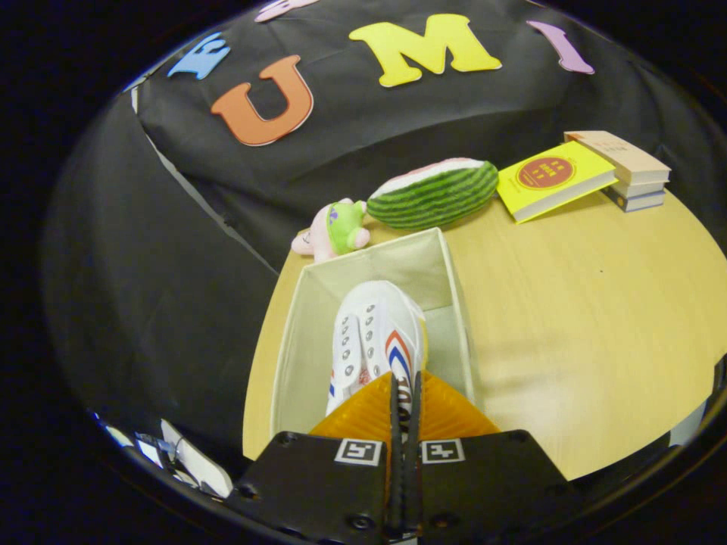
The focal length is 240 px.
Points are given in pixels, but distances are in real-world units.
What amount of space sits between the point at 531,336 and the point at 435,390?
0.256 metres

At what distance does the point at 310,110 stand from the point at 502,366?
2.700ft

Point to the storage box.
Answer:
[456,303]

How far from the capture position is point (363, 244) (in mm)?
548

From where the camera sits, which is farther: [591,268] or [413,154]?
[413,154]

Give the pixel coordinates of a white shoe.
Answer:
(375, 337)

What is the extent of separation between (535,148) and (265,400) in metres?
1.059

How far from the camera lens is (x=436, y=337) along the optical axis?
331mm

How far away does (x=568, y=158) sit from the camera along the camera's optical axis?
0.341 m

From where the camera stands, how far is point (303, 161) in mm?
680

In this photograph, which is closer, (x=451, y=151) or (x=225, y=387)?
(x=451, y=151)

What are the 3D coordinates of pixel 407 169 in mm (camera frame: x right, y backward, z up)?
(120, -670, 357)

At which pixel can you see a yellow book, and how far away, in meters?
(553, 180), 0.355 meters

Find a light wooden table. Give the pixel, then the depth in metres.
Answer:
(596,318), 0.223 metres

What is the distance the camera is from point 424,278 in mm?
313

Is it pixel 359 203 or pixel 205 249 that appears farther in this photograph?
pixel 205 249

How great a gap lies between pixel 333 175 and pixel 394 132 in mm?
243

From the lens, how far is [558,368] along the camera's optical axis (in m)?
0.218

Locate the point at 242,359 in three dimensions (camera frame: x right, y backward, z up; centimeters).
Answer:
(-52.4, -87.0, -40.5)

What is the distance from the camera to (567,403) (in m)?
0.176

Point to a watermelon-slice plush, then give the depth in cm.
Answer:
[437,193], 43.2 cm

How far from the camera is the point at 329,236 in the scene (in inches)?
21.54
